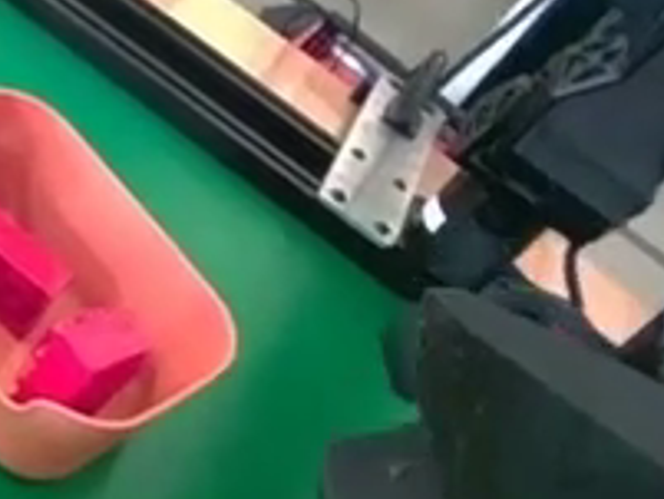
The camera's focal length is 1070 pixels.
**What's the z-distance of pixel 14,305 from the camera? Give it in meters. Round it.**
Estimated at 0.43 m.

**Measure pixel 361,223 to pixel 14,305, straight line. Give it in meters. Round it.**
About 0.25 m, straight-line.

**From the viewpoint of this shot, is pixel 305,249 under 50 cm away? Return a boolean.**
False

